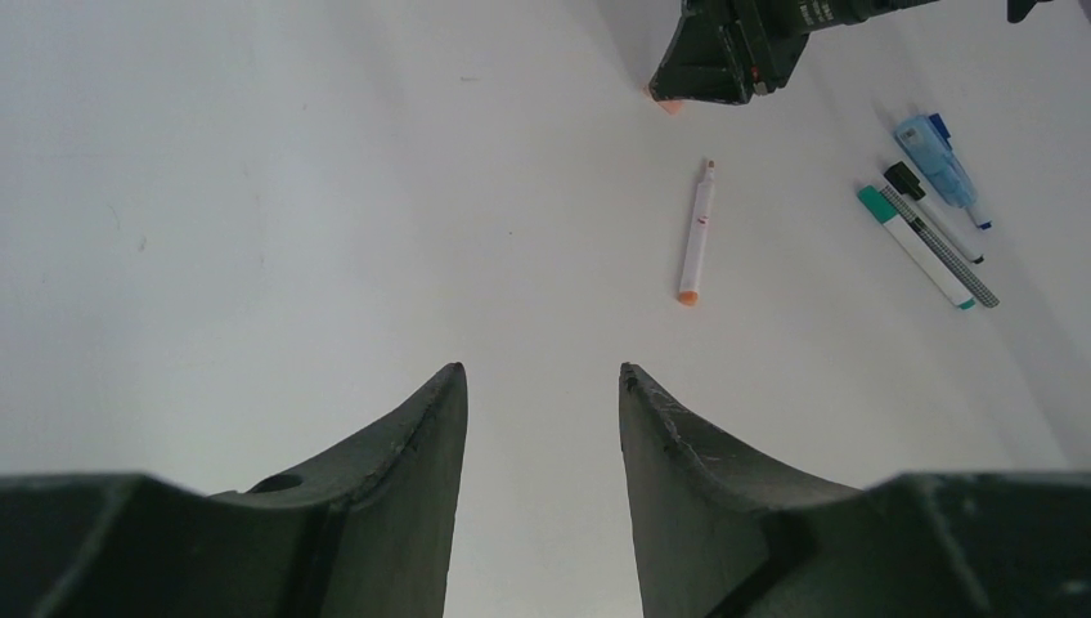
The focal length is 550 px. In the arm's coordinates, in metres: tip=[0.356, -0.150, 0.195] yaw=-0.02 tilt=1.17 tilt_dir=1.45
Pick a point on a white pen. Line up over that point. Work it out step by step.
White pen: pixel (706, 189)
Going straight down, the gripper lands at: (471, 425)
Gap right in the image ≈ 0.161 m
Gap up in the image ≈ 0.165 m
Image right, in the arm's axes = (cos(yaw), sin(yaw)) = (cos(-0.02), sin(-0.02)) = (1.000, -0.020)
Image up, in the arm's axes = (-sin(yaw), cos(yaw)) = (0.020, 1.000)
Move = gap right * image right + gap up * image up = 0.161 * (1.000, -0.020) + 0.165 * (0.020, 1.000) = (0.164, 0.162) m
New position = tip + move = (0.356, -0.150) + (0.164, 0.162) = (0.520, 0.012) m
Length of the move = sqrt(0.164^2 + 0.162^2) = 0.231 m
Lined up to begin with (within 0.02 m)? 0.231 >= 0.02, so no
